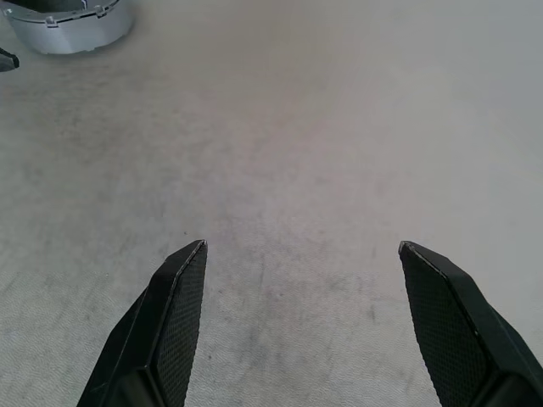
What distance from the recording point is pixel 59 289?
0.533 feet

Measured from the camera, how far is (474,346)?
0.217 ft

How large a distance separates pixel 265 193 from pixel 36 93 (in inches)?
7.28

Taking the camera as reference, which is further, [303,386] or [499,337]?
[303,386]

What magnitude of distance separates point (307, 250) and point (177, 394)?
0.116m

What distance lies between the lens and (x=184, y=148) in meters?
0.215

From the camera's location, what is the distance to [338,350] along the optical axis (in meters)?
0.151

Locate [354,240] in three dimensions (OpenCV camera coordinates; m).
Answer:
(0.048, 0.020, 0.184)

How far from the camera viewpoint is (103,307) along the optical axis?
158mm

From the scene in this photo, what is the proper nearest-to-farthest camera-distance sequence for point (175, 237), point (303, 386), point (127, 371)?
point (127, 371) → point (303, 386) → point (175, 237)

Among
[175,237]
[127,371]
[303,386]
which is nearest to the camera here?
[127,371]

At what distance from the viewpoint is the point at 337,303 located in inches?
6.44

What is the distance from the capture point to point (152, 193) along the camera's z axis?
194mm

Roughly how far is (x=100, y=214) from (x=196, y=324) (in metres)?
0.124

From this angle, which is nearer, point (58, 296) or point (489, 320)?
point (489, 320)

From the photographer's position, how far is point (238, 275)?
170 millimetres

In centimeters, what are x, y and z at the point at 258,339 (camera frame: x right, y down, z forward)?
(-0.4, 6.2, 15.1)

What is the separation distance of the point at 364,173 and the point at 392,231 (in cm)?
4.3

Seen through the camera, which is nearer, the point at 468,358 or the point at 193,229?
the point at 468,358

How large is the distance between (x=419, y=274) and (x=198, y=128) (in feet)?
0.573

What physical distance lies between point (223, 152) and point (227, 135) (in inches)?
0.61

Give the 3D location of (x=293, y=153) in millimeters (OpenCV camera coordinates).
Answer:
(18, -33, 219)

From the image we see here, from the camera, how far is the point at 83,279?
16.6 cm
